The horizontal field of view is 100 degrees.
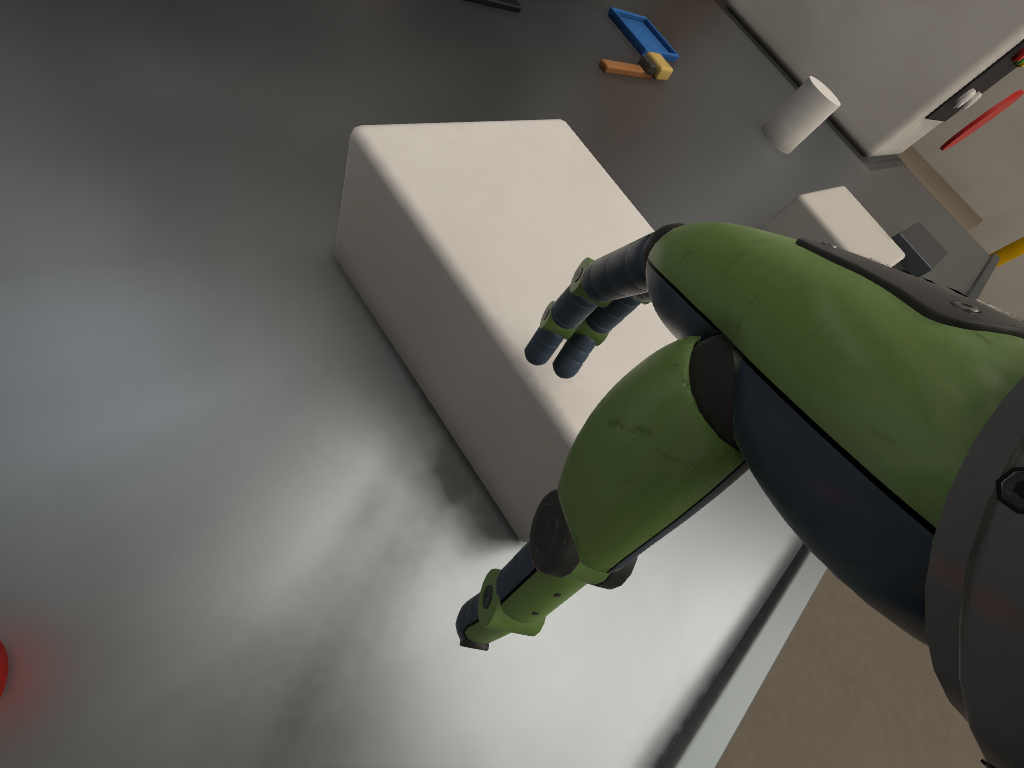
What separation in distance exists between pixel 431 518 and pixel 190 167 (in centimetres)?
35.6

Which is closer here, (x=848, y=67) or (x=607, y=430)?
(x=607, y=430)

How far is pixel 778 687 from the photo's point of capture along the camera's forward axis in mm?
1371

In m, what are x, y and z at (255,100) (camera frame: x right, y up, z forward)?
(-0.255, 0.281, 0.426)

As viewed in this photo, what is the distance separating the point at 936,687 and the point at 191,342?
103.50 inches

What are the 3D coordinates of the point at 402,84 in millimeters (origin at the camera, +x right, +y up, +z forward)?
(-138, 377, 541)

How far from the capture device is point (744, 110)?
3.674 feet

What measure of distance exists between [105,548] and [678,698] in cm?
39.9

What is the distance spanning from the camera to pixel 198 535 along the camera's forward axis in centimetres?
25.5

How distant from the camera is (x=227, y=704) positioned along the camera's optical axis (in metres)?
0.229

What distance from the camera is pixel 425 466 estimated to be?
1.091 ft

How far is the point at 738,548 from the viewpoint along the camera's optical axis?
431 millimetres

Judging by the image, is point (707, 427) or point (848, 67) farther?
point (848, 67)

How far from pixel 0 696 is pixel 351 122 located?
1.684 ft

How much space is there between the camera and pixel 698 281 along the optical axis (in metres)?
0.088

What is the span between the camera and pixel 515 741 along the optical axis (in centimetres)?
27.7

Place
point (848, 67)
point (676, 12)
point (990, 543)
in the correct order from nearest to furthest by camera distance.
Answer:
point (990, 543), point (676, 12), point (848, 67)

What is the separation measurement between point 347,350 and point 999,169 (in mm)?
4102

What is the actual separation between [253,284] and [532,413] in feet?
0.824

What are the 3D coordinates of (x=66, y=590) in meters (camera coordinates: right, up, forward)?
(-0.231, -0.107, 0.222)

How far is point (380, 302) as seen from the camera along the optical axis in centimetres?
34.7

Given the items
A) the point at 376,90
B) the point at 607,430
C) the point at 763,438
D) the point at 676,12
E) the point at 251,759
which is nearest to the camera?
the point at 763,438
